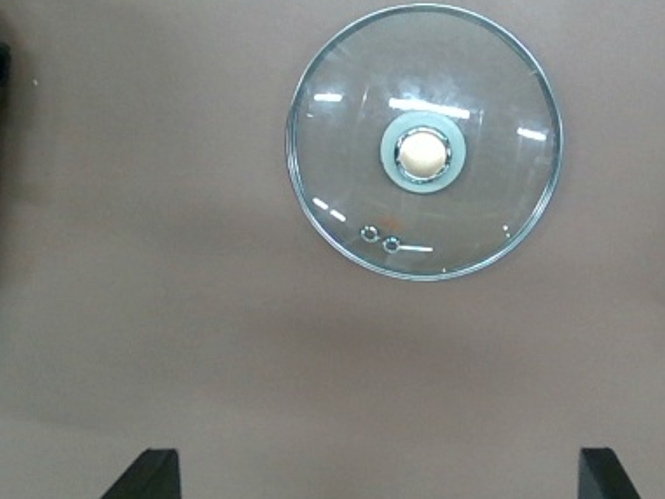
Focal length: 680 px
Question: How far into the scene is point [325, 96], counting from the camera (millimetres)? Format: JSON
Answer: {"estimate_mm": 585}

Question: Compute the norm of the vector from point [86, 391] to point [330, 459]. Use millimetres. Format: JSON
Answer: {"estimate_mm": 239}

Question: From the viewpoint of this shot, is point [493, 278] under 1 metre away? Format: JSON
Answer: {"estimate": true}

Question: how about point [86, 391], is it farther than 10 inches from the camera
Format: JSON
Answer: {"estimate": true}

